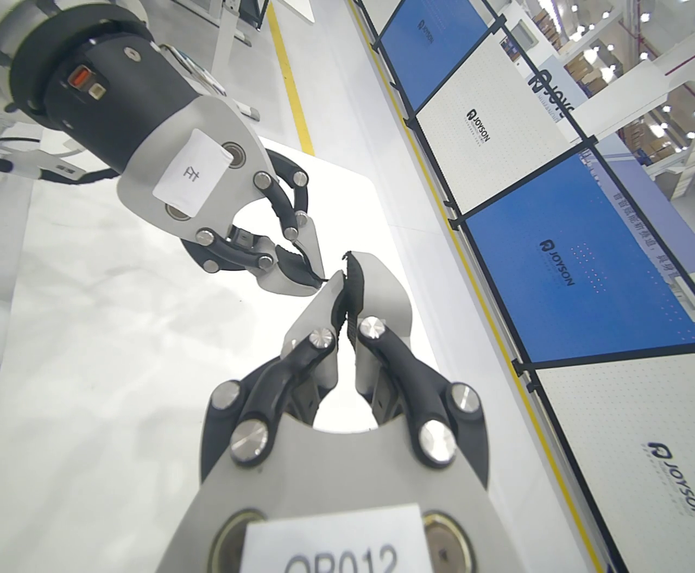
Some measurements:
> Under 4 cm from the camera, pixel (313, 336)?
no
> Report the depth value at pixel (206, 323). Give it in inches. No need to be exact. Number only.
12
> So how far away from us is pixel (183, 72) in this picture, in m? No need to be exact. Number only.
0.12
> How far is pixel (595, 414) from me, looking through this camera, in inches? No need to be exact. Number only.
56
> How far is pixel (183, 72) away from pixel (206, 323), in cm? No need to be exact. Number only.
27
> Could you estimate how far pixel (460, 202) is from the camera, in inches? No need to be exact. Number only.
86
